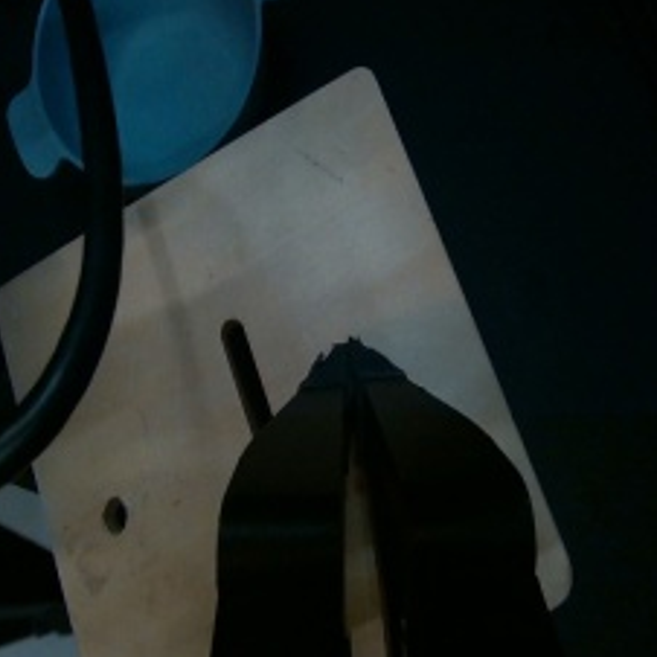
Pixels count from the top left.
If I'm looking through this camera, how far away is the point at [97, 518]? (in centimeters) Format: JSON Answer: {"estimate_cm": 14.2}
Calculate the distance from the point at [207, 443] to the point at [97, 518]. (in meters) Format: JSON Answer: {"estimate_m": 0.039}
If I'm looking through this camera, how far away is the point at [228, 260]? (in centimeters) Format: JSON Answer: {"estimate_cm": 15.1}
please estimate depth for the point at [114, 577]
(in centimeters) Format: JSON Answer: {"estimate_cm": 14.0}
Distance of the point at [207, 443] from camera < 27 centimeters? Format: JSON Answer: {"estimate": true}
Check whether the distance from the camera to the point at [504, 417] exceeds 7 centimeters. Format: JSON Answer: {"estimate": true}
